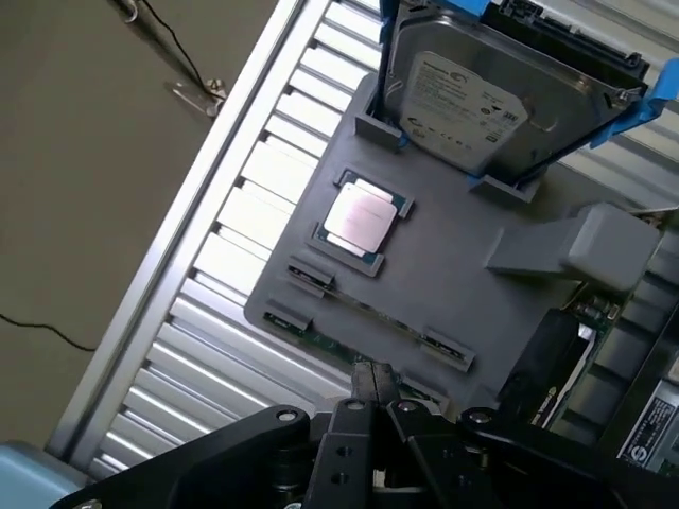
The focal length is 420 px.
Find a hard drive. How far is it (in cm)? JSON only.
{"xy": [479, 95], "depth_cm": 19.7}
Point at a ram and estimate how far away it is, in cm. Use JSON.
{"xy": [376, 318], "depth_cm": 30.6}
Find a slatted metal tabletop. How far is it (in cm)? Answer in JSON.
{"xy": [245, 223], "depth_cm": 32.1}
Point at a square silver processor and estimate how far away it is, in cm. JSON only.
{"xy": [362, 221], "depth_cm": 29.3}
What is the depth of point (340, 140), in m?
0.310
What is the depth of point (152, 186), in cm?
120.0
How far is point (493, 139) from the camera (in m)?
0.231
